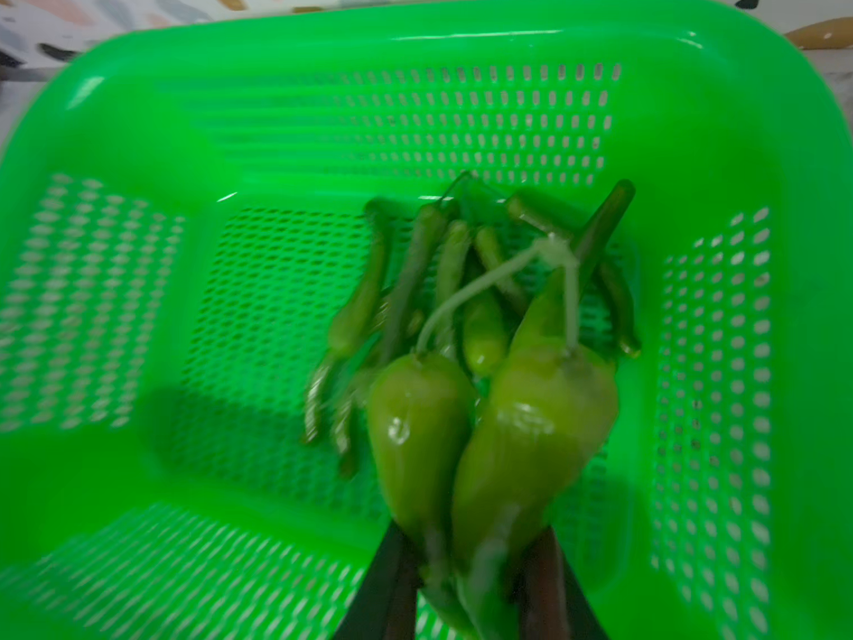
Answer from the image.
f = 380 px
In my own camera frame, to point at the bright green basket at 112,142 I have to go up.
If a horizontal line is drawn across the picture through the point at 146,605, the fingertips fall above it.
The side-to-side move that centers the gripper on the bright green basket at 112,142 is 20.8 centimetres to the left.
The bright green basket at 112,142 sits 21.8 centimetres from the camera.
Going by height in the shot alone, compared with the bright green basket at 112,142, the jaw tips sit lower.
